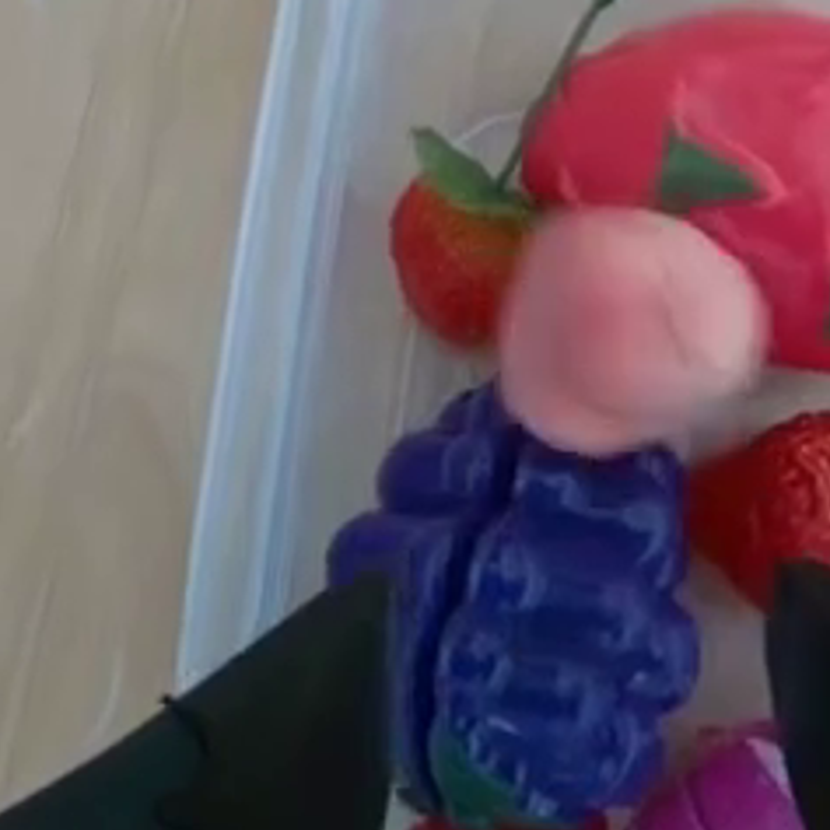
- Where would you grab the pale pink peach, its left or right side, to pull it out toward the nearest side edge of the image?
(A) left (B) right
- (B) right
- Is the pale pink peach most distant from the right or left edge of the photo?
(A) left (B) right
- (A) left
